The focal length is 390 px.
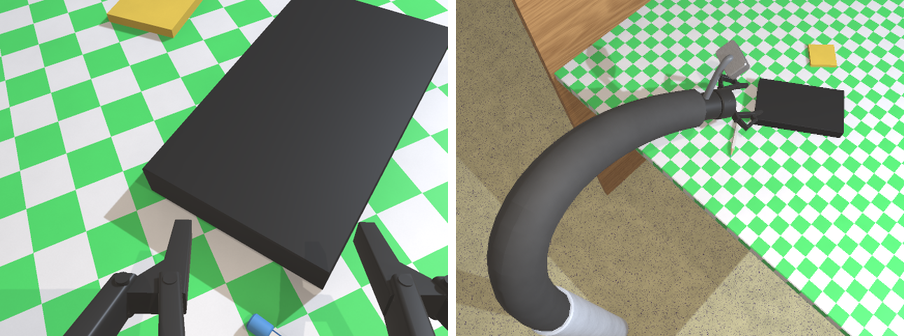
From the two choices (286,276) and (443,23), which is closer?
(286,276)

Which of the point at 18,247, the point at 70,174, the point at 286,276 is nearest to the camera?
the point at 286,276

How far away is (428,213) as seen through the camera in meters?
0.225

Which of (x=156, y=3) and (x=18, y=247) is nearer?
(x=18, y=247)

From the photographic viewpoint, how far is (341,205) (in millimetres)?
203

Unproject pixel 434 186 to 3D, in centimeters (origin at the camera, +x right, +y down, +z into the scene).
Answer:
(12.7, 1.1, 23.4)

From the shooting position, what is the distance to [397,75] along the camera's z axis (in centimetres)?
24.9

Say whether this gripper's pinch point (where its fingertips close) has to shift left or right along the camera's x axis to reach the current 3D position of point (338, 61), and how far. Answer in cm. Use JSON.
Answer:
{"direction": "right", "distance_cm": 5.6}

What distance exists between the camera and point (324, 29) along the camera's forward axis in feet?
0.915

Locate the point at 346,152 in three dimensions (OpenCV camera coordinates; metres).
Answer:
(0.069, -0.009, 0.221)

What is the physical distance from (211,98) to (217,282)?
0.373ft

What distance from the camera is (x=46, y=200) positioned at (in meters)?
0.249

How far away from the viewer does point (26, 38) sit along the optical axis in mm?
342

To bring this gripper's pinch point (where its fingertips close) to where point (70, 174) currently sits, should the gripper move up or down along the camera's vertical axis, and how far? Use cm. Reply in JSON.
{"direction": "up", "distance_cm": 2.1}

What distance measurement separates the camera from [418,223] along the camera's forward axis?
8.76 inches

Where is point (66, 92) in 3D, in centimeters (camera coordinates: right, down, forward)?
(-12.2, -5.8, 30.1)

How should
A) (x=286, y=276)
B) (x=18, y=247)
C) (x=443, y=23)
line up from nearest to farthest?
1. (x=286, y=276)
2. (x=18, y=247)
3. (x=443, y=23)

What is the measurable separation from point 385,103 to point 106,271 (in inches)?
7.59

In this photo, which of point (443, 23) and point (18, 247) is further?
point (443, 23)

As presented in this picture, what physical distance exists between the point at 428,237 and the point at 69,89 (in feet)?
0.880

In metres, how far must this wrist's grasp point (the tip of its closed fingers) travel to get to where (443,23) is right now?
0.263

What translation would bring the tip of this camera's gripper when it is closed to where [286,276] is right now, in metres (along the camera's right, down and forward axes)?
(0.014, 0.034, 0.058)

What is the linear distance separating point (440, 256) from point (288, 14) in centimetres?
19.4

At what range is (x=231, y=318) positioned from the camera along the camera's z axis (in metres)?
0.202

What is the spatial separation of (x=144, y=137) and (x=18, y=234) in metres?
0.099

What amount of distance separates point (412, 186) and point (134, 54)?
231mm

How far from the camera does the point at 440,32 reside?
269 millimetres
